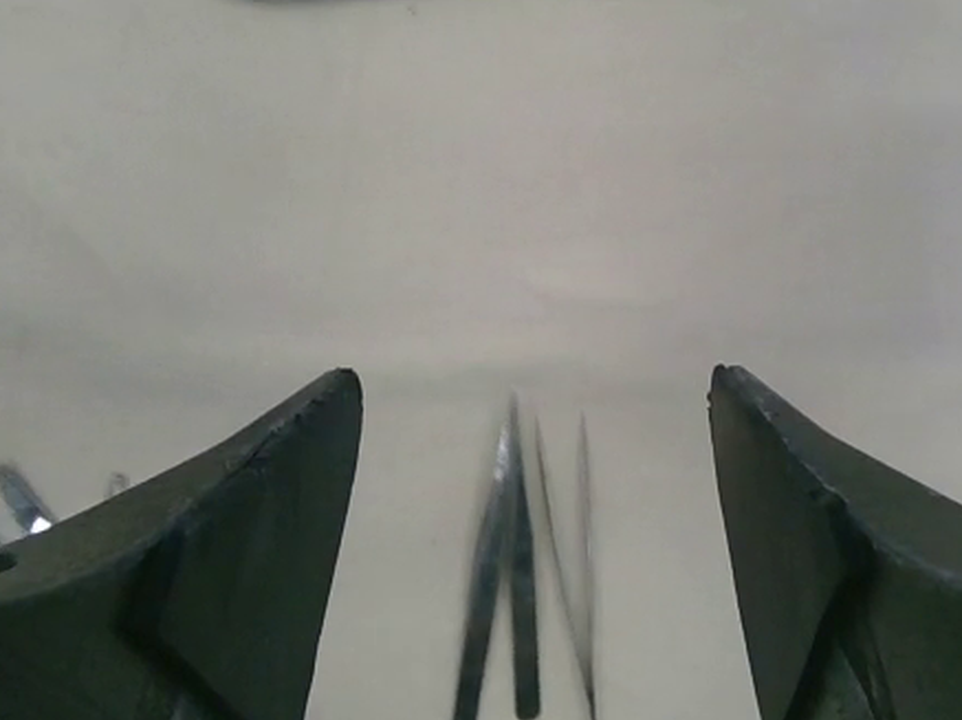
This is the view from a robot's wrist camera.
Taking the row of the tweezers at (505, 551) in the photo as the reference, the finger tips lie above it.
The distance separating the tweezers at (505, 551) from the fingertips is 204 millimetres.
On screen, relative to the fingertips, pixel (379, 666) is lower.
